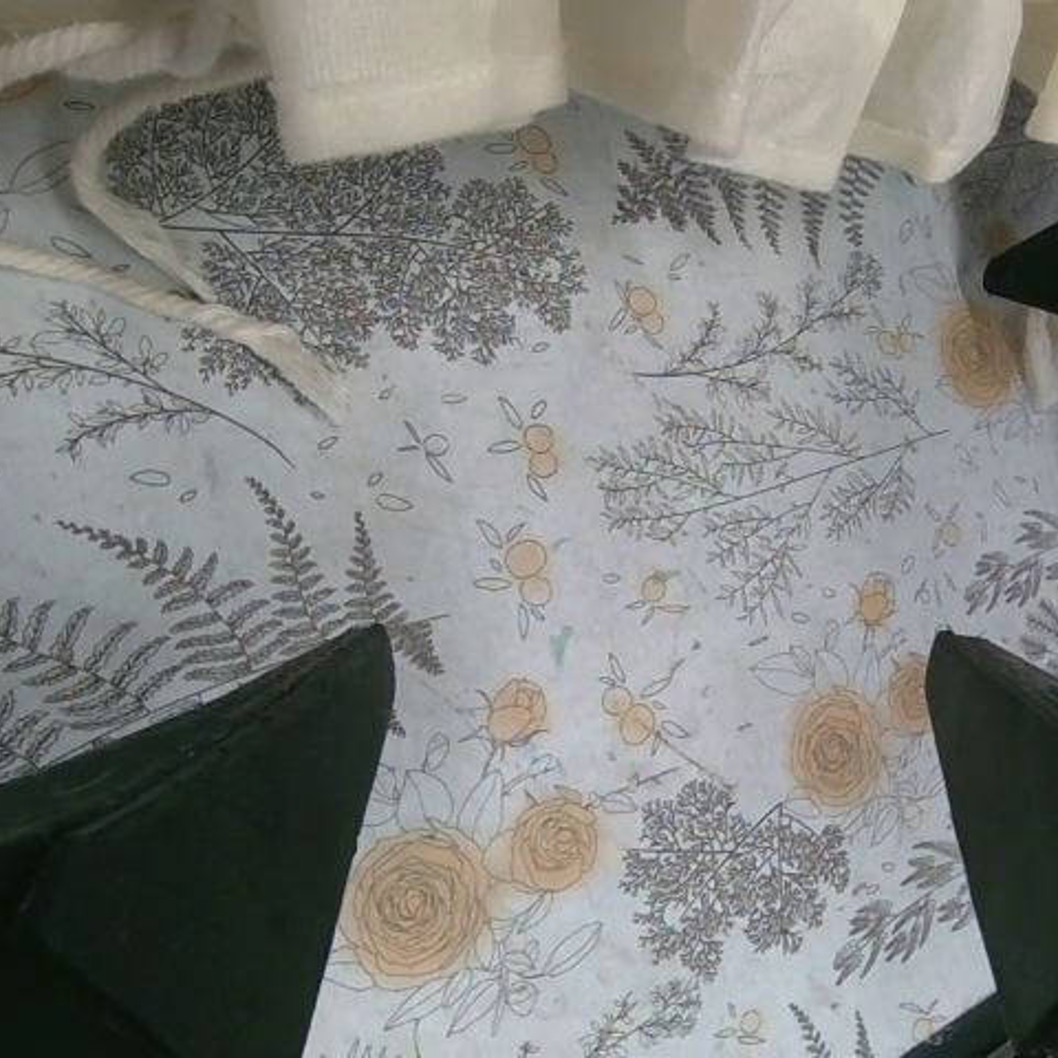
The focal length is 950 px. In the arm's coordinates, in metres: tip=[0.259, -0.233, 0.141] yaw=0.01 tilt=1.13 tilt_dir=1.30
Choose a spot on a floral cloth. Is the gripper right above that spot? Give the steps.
Floral cloth: at (693, 472)
Spot straight below the gripper: (428, 681)
Error right in the image ≈ 0.084 m
Error up in the image ≈ 0.069 m
Image right, in the arm's axes = (cos(yaw), sin(yaw)) = (cos(0.01), sin(0.01)) = (1.000, 0.010)
Image up, in the arm's axes = (-sin(yaw), cos(yaw)) = (-0.010, 1.000)
Move = error right · image right + error up · image up = 0.084 · (1.000, 0.010) + 0.069 · (-0.010, 1.000) = (0.083, 0.070) m
Goal = tip + move = (0.259, -0.233) + (0.083, 0.070) = (0.342, -0.163) m
Length of the move = √(0.083² + 0.070²) = 0.109 m
Lined up (within 0.02 m)? 0.109 ≥ 0.02, so no
